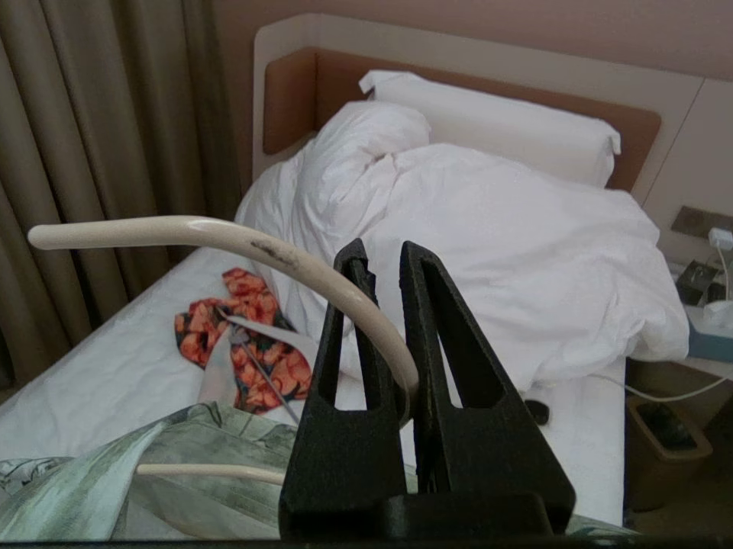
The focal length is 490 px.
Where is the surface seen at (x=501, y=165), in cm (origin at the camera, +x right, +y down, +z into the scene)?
(29.8, -24.2, 110.0)

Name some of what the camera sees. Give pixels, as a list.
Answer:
- hanger (205,232)
- shirt (90,473)

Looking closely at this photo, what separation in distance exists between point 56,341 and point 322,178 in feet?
4.123

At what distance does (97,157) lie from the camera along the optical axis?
167.7cm

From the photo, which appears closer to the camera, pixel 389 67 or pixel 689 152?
pixel 689 152

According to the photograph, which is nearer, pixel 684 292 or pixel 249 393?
pixel 249 393

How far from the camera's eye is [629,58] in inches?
54.98

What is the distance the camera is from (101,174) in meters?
1.708

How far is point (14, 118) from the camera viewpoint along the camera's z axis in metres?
1.414

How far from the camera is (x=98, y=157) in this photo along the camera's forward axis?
1683mm

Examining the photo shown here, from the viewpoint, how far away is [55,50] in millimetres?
1491

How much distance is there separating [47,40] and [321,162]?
1022 millimetres

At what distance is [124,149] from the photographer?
1772mm

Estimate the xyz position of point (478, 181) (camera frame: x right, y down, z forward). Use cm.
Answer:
(24.3, -20.5, 108.2)

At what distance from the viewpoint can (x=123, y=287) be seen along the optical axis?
184.2cm

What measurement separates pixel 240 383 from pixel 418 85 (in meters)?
1.023

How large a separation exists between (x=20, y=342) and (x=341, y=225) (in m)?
1.254

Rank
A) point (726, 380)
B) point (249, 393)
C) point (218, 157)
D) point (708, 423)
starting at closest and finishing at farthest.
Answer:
point (249, 393), point (726, 380), point (708, 423), point (218, 157)
